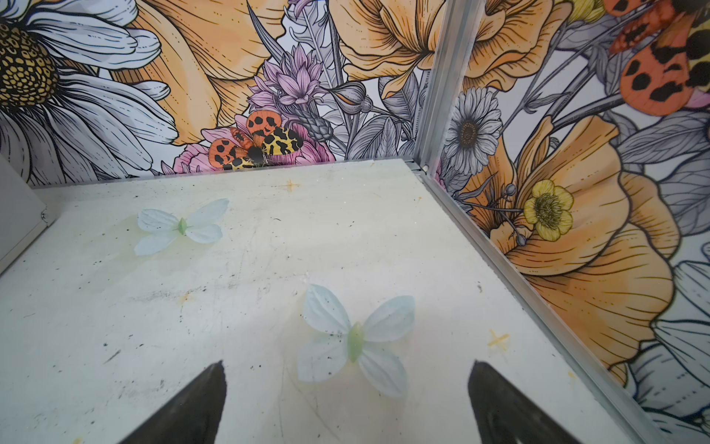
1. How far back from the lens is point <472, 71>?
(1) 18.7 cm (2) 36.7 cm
2
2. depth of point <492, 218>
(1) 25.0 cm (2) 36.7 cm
2
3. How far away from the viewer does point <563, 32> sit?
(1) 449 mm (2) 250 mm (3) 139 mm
2
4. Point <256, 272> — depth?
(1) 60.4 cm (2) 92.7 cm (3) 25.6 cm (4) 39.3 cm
3
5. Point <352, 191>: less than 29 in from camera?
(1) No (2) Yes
2
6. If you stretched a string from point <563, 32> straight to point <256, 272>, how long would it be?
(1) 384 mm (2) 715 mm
1
